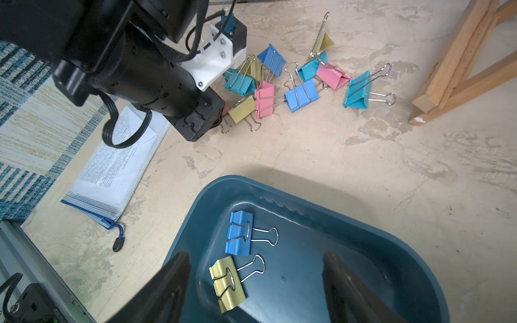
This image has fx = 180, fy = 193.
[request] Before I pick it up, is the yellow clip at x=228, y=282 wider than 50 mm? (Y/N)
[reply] N
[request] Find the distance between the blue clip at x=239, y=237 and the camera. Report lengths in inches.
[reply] It's roughly 9.2 in from the lens.
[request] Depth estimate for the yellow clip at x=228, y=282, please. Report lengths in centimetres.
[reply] That's 21.7 cm.
